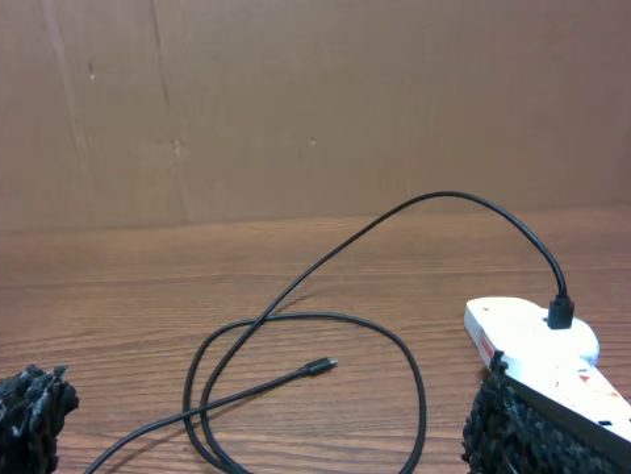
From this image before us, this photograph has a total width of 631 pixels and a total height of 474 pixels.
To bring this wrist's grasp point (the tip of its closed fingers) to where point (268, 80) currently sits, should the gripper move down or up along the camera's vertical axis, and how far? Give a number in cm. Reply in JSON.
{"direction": "up", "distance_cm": 24.1}

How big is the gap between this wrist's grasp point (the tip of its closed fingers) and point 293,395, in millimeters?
254

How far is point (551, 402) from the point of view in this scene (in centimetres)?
8.0

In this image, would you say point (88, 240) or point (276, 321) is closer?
point (276, 321)

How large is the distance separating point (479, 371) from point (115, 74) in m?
0.55

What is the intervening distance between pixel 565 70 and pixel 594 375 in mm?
447

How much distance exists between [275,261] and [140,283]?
0.537ft

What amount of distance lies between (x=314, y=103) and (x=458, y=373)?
1.254 feet

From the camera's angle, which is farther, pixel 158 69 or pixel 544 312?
pixel 158 69

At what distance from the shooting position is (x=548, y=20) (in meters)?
0.55

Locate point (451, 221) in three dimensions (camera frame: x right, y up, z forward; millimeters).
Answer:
(185, 21, 609)

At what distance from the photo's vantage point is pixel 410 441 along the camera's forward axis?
0.30 meters

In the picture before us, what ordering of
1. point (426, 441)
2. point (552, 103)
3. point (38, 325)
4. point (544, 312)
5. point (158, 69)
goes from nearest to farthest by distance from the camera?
point (426, 441) < point (544, 312) < point (38, 325) < point (158, 69) < point (552, 103)

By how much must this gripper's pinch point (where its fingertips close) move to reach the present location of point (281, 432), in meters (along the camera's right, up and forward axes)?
(-0.014, -0.105, 0.208)

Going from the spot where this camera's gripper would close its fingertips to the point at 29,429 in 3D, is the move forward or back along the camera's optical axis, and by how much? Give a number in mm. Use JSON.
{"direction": "back", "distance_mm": 18}

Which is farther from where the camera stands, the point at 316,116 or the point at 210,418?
the point at 316,116

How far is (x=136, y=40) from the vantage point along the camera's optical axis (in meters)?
0.53

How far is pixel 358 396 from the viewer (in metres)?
0.33

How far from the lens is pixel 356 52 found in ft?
1.81

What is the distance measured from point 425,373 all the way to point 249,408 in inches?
5.65

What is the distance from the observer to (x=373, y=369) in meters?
0.36

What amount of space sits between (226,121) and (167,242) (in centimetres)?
18.7

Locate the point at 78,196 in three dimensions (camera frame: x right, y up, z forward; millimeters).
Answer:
(-361, 61, 614)

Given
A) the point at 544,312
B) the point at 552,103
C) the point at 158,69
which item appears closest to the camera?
the point at 544,312

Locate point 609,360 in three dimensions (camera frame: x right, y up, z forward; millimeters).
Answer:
(233, -98, 365)

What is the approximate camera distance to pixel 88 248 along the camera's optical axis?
22.60 inches

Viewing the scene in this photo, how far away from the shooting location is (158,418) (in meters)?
0.31
